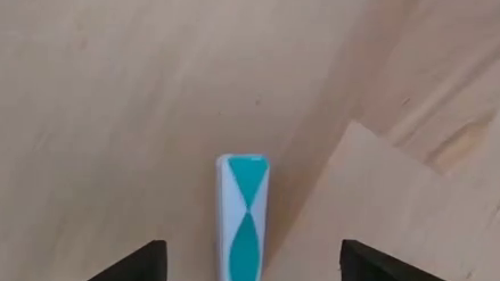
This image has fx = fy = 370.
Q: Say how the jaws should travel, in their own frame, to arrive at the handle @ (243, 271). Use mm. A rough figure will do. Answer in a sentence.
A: The displacement from the fingertips to the handle @ (243, 271) in the end-effector frame is 3 mm to the left, 6 mm down and 4 mm forward.
